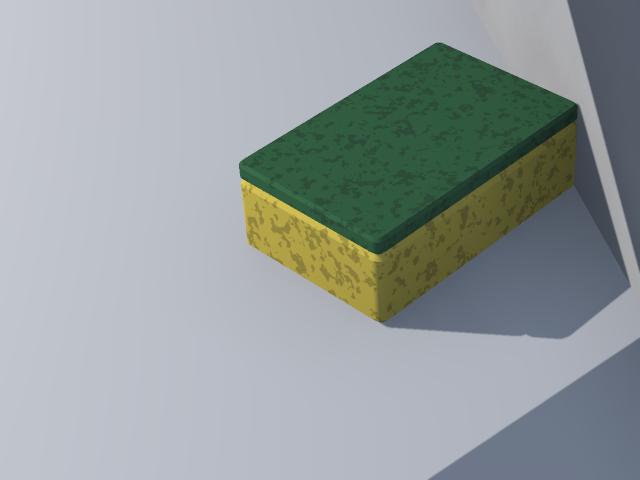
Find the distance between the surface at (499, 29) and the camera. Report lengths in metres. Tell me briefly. That's 0.576 metres.
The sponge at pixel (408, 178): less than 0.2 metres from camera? no
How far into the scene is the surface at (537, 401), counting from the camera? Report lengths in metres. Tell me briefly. 0.439 metres.
